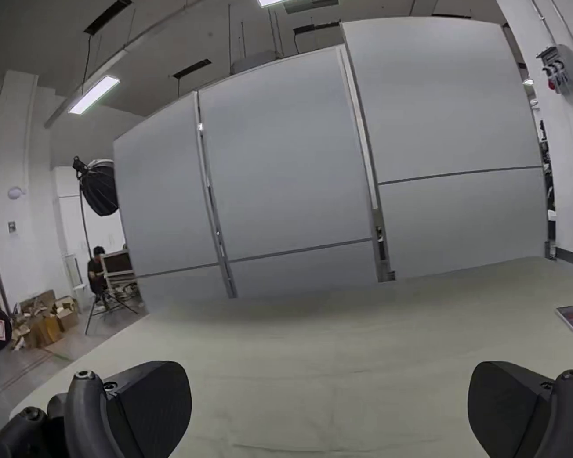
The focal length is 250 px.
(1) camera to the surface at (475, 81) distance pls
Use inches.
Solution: 42.2 in
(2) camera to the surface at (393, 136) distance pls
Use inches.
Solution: 50.1 in
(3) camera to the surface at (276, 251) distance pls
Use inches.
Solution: 61.3 in
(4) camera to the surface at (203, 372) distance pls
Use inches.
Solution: 24.3 in
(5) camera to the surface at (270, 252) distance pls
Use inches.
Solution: 61.7 in
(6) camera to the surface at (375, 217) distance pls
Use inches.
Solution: 53.9 in
